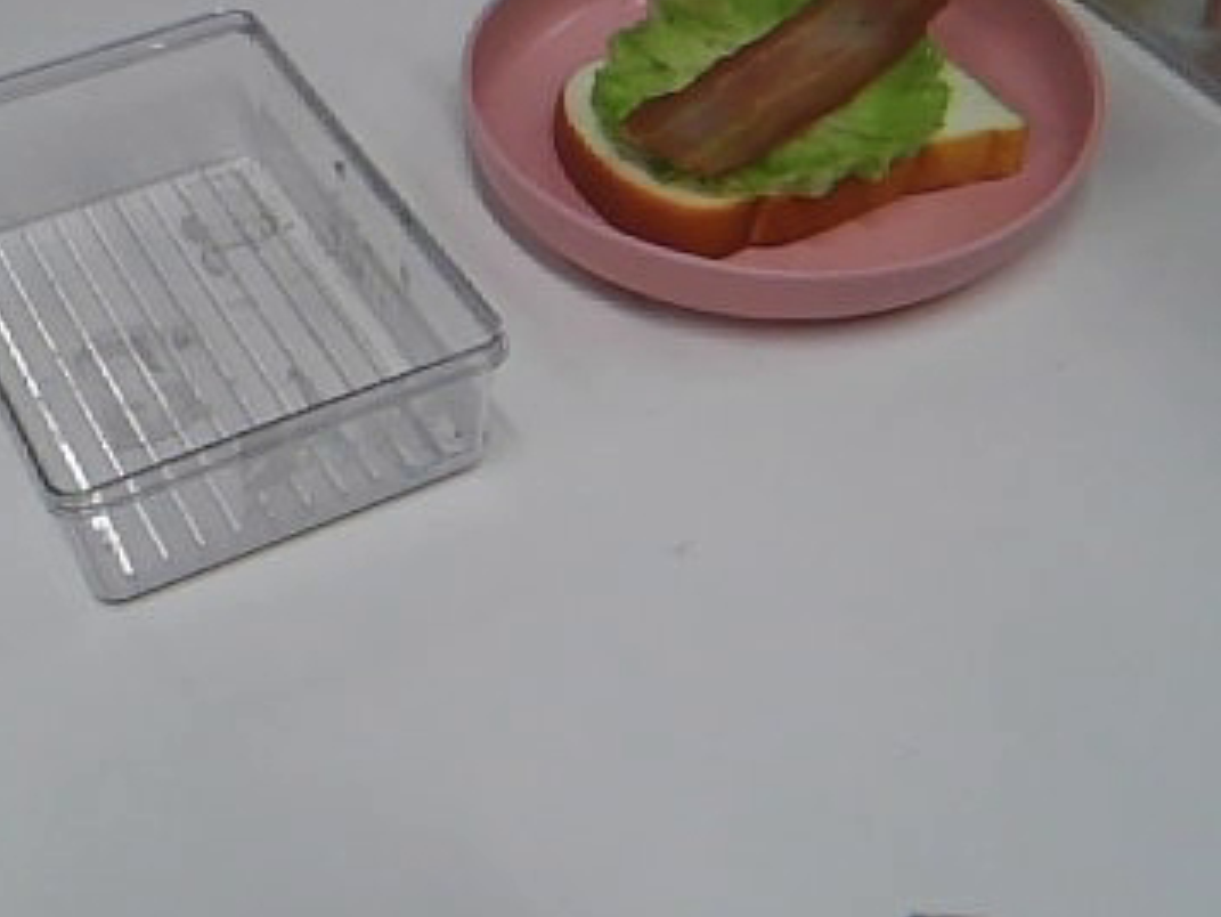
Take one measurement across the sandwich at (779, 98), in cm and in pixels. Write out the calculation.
Real size ≈ 13.2 cm
Endpoints: (563, 164), (940, 49)
Size in the image = √((940 - 563)² + (164 - 49)²) = 394 px
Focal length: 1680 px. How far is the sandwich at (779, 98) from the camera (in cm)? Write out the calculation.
Distance = focal length · real size / size in the image = 1680 · 13.2 / 394 = 56.3 cm
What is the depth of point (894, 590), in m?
0.460
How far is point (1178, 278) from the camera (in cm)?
53.6
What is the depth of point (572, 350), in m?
0.526
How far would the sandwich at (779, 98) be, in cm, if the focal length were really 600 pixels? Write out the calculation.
Distance = focal length · real size / size in the image = 600 · 13.2 / 394 = 20.1 cm
